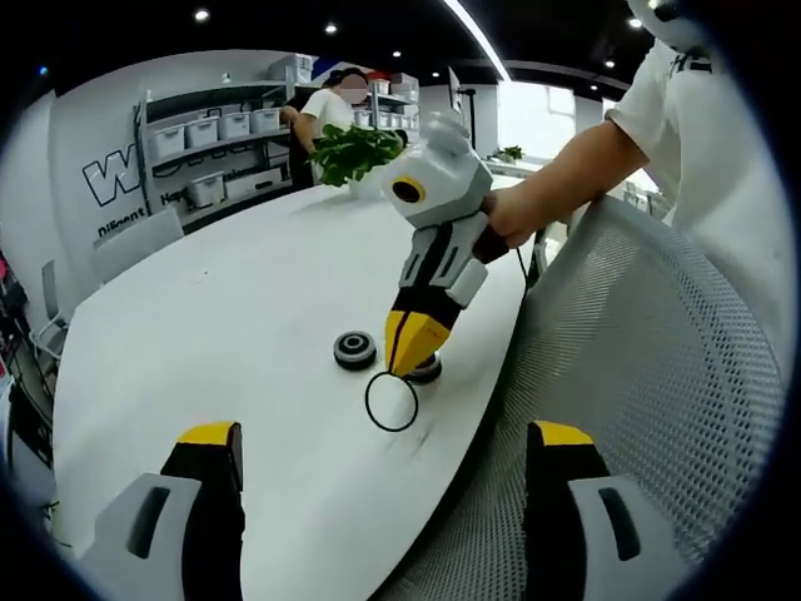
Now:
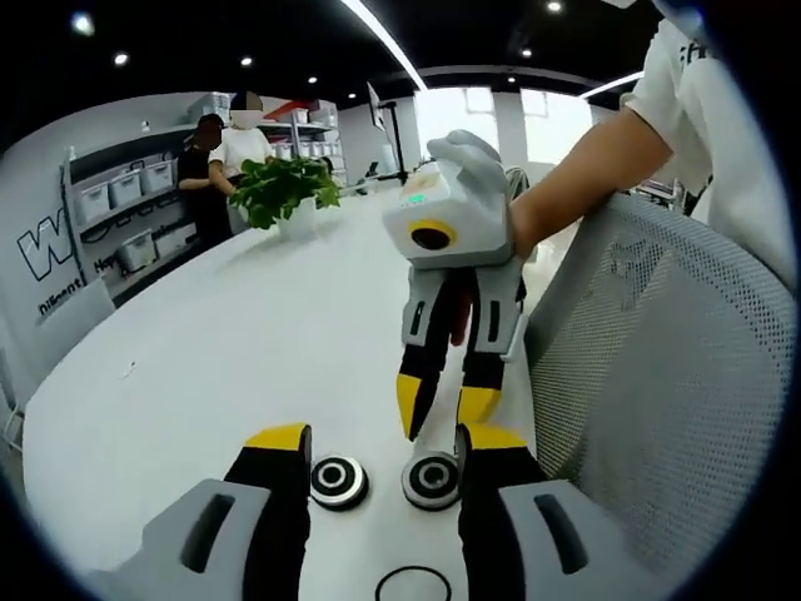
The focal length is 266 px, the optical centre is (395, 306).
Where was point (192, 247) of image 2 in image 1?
[262, 193]
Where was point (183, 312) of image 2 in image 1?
[254, 240]
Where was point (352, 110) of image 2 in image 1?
[434, 88]
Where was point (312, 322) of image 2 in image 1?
[364, 260]
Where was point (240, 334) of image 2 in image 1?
[305, 260]
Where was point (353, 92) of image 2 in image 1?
[437, 71]
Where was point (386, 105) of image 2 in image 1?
[465, 91]
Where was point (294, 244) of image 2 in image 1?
[361, 203]
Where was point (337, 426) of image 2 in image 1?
[364, 322]
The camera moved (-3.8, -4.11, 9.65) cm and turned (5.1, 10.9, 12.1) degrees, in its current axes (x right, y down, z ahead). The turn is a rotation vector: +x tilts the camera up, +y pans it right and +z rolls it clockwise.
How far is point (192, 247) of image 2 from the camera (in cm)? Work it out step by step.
Match in image 1: (262, 193)
Lens distortion: too large to triangulate
Depth by eye: about 175.1 cm
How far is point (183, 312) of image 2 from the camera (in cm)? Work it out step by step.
Match in image 1: (254, 240)
Lens distortion: too large to triangulate
Depth by eye: about 44.8 cm
